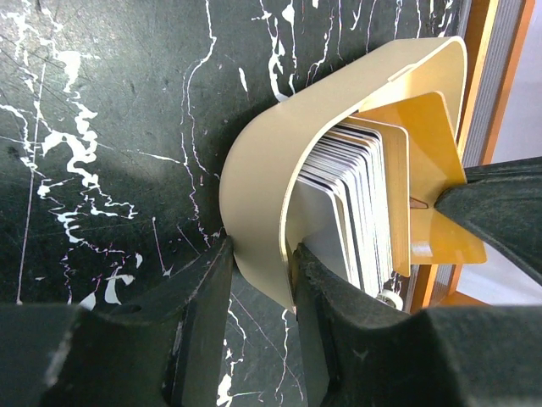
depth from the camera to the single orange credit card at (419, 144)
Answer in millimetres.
From where the picture was taken, the single orange credit card at (419, 144) is about 128 mm away.

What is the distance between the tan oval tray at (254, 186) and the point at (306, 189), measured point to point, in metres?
Between the tan oval tray at (254, 186) and the point at (306, 189), the distance is 0.019 m.

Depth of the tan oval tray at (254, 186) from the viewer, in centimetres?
From where the picture was taken, the tan oval tray at (254, 186) is about 12.3 cm away.

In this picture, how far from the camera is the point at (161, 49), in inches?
The point at (161, 49) has a depth from the camera of 4.4 in.

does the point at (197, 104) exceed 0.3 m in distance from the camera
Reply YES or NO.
NO

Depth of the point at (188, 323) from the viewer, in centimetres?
The range from the camera to the point at (188, 323) is 7.1 cm.

